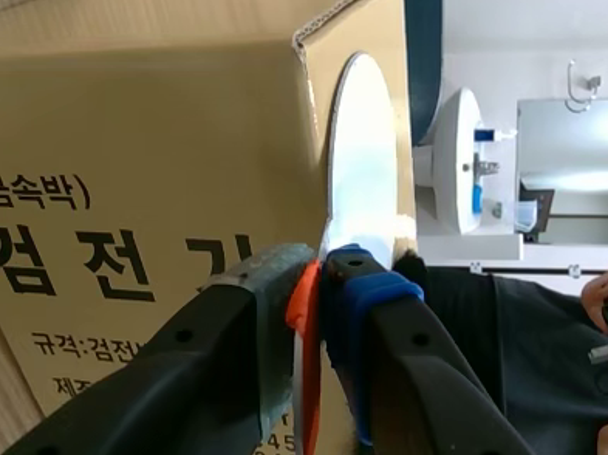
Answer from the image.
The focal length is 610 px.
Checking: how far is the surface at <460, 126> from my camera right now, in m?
Roughly 2.20 m

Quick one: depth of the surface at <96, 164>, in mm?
Roughly 131 mm

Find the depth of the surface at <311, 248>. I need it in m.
Roughly 0.12 m

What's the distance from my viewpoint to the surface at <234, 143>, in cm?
Roughly 12 cm

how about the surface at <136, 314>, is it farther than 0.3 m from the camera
No

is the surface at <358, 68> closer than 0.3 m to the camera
Yes

